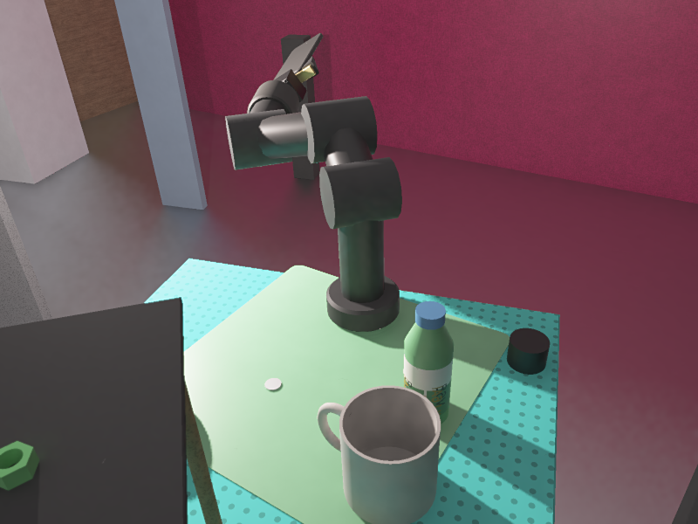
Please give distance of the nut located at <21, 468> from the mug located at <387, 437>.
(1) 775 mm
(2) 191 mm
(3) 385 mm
(3)
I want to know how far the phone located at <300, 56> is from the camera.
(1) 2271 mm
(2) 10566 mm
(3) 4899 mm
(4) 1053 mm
(4)
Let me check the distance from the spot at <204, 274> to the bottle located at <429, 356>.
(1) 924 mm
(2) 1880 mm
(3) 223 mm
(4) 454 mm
(4)
